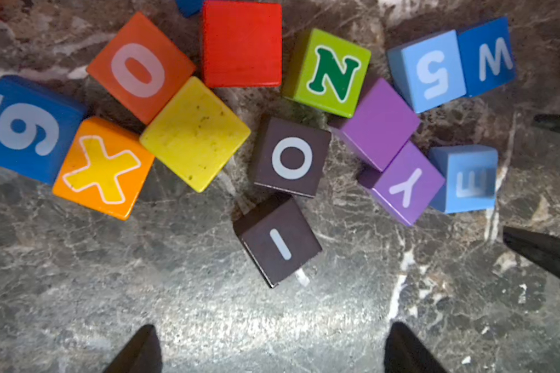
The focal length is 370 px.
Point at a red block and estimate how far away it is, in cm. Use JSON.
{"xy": [241, 26], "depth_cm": 13.4}
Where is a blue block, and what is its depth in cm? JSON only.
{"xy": [33, 120], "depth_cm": 13.4}
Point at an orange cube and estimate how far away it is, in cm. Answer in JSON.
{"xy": [143, 69], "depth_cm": 14.1}
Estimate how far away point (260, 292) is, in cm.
18.2
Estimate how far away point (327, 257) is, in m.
0.189
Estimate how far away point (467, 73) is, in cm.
17.7
